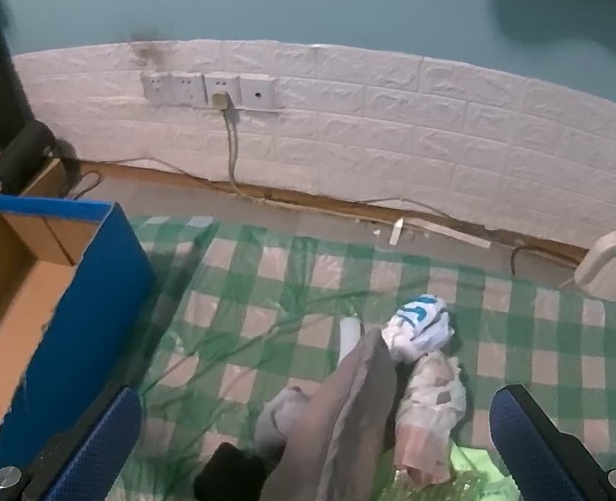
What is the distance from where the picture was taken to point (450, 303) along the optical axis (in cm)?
40.8

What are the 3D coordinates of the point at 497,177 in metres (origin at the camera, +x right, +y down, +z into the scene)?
(0.393, -0.154, 0.814)

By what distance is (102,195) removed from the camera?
110.6 centimetres

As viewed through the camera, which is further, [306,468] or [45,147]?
[45,147]

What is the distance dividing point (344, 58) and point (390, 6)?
0.454 ft

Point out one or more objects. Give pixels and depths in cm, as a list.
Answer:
- white brick wall panel [403,134]: 81.7 cm
- long grey folded garment [334,464]: 25.5 cm
- pale patterned cloth [430,416]: 30.9 cm

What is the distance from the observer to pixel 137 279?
0.405 m

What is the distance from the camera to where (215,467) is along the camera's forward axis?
0.947ft

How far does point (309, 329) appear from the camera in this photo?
0.403 metres

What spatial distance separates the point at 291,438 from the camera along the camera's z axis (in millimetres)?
274

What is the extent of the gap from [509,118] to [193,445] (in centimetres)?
73.9

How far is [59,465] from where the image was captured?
2.67 inches

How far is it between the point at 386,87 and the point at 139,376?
2.134 ft

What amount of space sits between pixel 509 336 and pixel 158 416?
344mm

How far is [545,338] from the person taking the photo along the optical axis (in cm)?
38.1

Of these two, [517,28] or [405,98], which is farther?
[405,98]

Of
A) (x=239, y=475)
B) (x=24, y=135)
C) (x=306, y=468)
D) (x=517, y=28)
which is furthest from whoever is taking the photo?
(x=24, y=135)

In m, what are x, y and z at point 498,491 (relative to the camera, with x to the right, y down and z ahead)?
(0.154, 0.193, 0.277)
